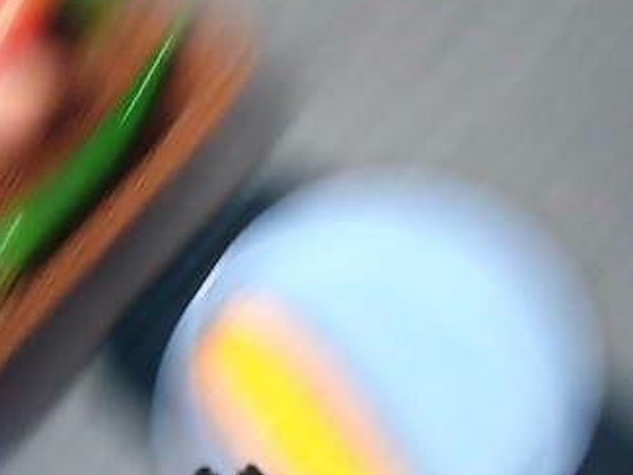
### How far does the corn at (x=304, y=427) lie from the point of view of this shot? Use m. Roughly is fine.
0.41 meters

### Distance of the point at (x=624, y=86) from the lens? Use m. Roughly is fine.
0.60 meters

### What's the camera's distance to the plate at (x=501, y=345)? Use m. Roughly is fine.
0.48 meters

